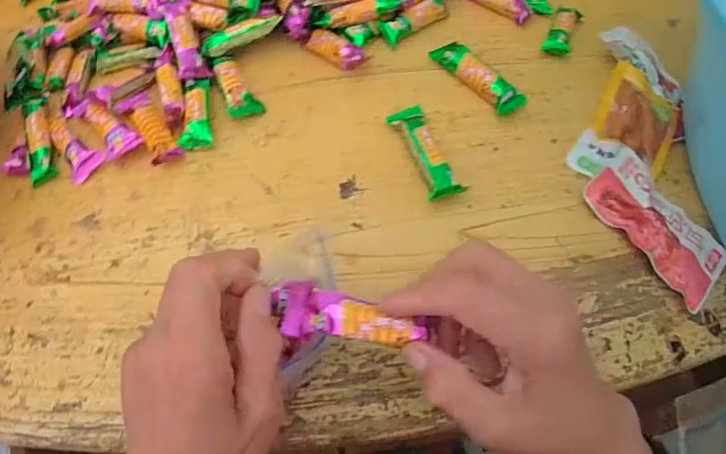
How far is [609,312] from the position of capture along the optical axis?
0.353 metres

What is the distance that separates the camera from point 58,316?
330mm

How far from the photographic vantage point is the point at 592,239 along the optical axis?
38.0 cm

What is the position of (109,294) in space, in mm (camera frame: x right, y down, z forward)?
(-181, 51, 342)

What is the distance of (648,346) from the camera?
0.337m

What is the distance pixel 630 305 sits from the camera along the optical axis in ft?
1.163

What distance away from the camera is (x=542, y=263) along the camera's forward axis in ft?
1.225

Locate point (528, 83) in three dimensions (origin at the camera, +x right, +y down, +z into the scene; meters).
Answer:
(0.162, -0.130, 0.461)

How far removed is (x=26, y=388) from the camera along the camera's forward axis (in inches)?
11.79

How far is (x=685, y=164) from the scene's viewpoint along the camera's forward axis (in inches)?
16.42

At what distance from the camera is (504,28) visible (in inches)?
19.66
